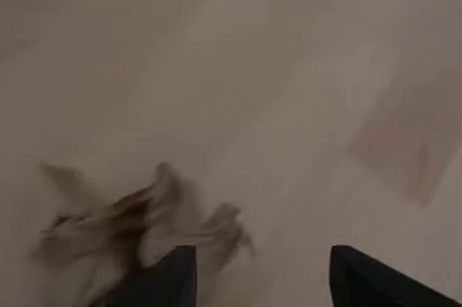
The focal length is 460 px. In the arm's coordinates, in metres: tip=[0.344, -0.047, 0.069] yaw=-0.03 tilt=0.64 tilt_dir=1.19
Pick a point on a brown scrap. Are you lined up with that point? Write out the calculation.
Brown scrap: pixel (133, 217)
Going straight down, the gripper lands at: (208, 280)
Error right in the picture ≈ -0.029 m
Error up in the picture ≈ 0.022 m
Picture right, in the arm's axes = (cos(yaw), sin(yaw)) = (cos(-0.03), sin(-0.03)) = (1.000, -0.030)
Picture up, in the arm's axes = (-sin(yaw), cos(yaw)) = (0.030, 1.000)
Move = error right · picture right + error up · picture up = -0.029 · (1.000, -0.030) + 0.022 · (0.030, 1.000) = (-0.028, 0.023) m
Target = tip + move = (0.344, -0.047) + (-0.028, 0.023) = (0.316, -0.024) m
Length of the move = √((-0.028)² + 0.023²) = 0.036 m
Lined up (within 0.02 m)? 0.036 ≥ 0.02, so no
